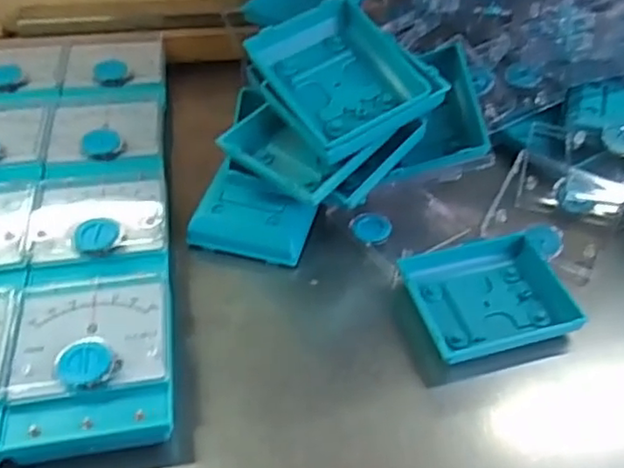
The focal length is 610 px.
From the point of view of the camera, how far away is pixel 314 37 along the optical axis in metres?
0.495

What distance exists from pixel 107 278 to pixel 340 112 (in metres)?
0.210

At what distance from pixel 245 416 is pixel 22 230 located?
217mm

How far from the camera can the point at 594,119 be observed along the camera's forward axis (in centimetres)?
56.5

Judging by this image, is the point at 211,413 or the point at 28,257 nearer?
the point at 211,413

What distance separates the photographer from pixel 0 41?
66.0cm

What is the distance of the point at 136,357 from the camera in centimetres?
39.2

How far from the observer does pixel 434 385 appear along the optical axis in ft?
1.374

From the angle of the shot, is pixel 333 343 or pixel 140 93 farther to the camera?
pixel 140 93

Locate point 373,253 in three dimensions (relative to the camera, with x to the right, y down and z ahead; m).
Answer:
(0.052, 0.017, 0.511)

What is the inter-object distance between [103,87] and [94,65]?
0.021 metres

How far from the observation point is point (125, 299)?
0.427 m

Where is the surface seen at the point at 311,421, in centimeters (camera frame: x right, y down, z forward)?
(0.0, 12.5, 40.0)

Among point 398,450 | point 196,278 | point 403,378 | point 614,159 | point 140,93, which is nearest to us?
point 398,450

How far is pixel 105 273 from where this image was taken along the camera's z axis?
1.472 ft

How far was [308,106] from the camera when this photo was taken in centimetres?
47.1

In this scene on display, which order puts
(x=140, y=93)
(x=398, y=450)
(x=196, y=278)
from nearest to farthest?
(x=398, y=450)
(x=196, y=278)
(x=140, y=93)

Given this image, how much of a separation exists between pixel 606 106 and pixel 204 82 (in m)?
0.418

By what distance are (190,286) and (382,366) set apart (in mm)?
162

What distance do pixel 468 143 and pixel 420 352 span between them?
0.178m

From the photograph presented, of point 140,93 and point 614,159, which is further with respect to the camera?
point 140,93

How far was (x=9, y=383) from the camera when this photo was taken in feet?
1.228

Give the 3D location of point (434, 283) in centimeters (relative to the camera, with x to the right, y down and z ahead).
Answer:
(9.7, 3.9, 47.5)
